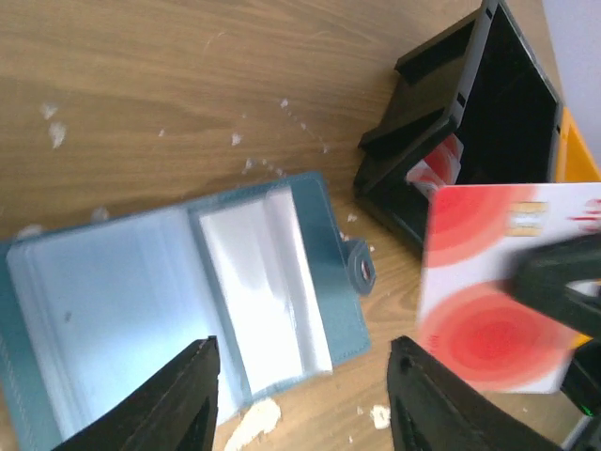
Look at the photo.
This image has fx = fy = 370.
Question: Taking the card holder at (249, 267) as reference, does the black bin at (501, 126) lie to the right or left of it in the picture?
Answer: right

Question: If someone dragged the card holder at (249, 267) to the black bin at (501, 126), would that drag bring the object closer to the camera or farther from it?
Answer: farther

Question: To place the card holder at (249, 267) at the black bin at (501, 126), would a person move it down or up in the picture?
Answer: up

